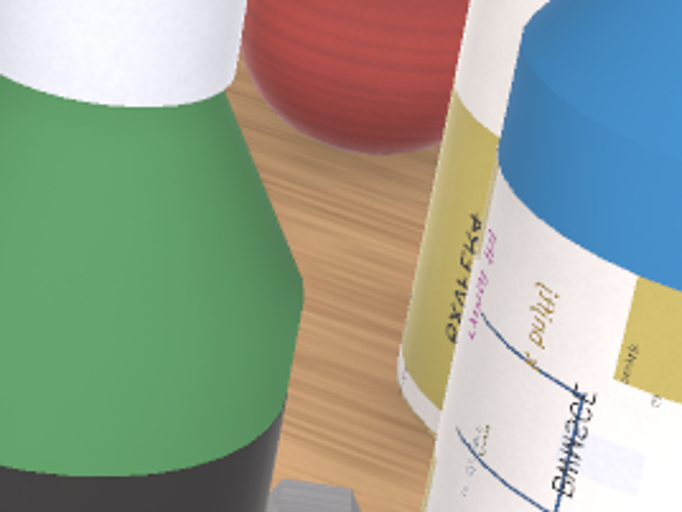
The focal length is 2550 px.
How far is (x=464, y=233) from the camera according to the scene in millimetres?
436

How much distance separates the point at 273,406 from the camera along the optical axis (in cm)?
29.5

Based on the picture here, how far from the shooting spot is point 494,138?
426mm

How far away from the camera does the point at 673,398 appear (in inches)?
12.13

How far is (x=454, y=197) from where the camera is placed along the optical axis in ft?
1.441

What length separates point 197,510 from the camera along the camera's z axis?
28.9 cm

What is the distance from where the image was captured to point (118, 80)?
0.893ft

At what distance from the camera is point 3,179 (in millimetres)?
276
